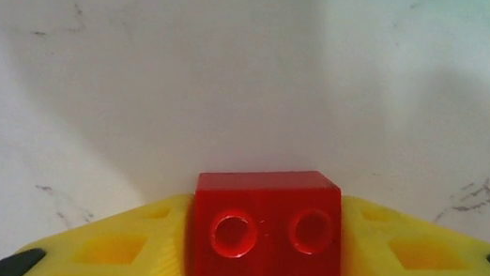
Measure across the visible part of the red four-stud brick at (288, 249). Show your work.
Real size ≈ 3.2 cm
Opposite edges: (193, 249), (341, 249)
Size in pixels = 341 − 193 = 148 px
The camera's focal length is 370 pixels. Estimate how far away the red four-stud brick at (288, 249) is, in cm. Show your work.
Depth = focal length × real size ÷ size in pixels = 370 × 3.2 ÷ 148 = 8.0 cm
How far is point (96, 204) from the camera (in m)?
0.091
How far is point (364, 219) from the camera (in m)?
0.077
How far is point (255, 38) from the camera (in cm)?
9.6
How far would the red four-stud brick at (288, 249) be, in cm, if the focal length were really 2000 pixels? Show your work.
Depth = focal length × real size ÷ size in pixels = 2000 × 3.2 ÷ 148 = 43.2 cm
